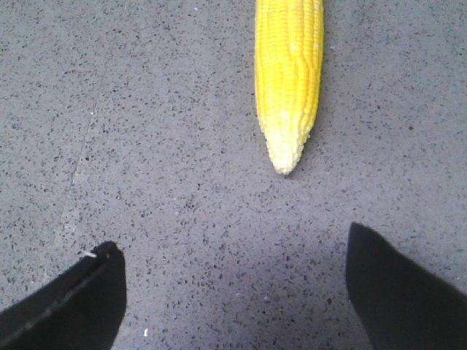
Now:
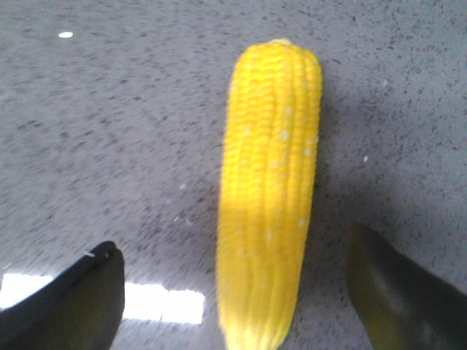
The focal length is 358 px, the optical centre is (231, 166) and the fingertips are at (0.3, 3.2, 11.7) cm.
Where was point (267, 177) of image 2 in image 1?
[289, 14]
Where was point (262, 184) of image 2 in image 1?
[285, 18]
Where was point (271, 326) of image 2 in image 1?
[300, 106]
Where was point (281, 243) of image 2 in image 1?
[302, 51]
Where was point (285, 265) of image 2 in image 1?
[307, 66]
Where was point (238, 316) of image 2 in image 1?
[274, 101]
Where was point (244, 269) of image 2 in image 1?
[276, 68]
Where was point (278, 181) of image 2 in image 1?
[296, 14]
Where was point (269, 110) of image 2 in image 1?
out of view
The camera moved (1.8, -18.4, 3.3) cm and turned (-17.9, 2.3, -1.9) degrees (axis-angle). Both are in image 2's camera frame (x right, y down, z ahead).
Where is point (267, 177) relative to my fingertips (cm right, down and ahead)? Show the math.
Match in image 1: (289, 14)
Lens distortion: small
Without the rotation = (289, 14) rotated by (17.9, -2.3, 1.9) degrees = (293, -140)
Disparity in y = -140 - 177 = -317 px
Pixels from centre = -140 - 166 = -306 px
Depth = (focal length · move down - pixels from centre · move ahead) / disparity = (358 · (-18.4) - (-306) · 3.3) / (-317) = (-6587.2 - (-1009.8)) / (-317) = -5577.4 / (-317) = 17.6 cm
Right of the camera = (x - centre x) · depth / focal length = (267 - 231) · 17.6 / 358 = 1.8 cm
Down from the camera = (y - centre y) · depth / focal length = (177 - 166) · 17.6 / 358 = 0.5 cm
Offset = (right, down, depth) - fingertips = (1.8, 0.5, 17.6) - (0.3, 3.2, 11.7) = (1.5, -2.7, 5.9) cm
Between the fingers? no
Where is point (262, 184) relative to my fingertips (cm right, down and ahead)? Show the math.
Match in image 1: (285, 18)
Lens distortion: small
Without the rotation = (285, 18) rotated by (17.9, -2.3, 1.9) degrees = (288, -134)
Disparity in y = -134 - 184 = -318 px
Pixels from centre = -134 - 166 = -300 px
Depth = (focal length · move down - pixels from centre · move ahead) / disparity = (358 · (-18.4) - (-300) · 3.3) / (-318) = (-6587.2 - (-990)) / (-318) = -5597.2 / (-318) = 17.6 cm
Right of the camera = (x - centre x) · depth / focal length = (262 - 231) · 17.6 / 358 = 1.5 cm
Down from the camera = (y - centre y) · depth / focal length = (184 - 166) · 17.6 / 358 = 0.9 cm
Offset = (right, down, depth) - fingertips = (1.5, 0.9, 17.6) - (0.3, 3.2, 11.7) = (1.2, -2.3, 5.9) cm
Between the fingers? no
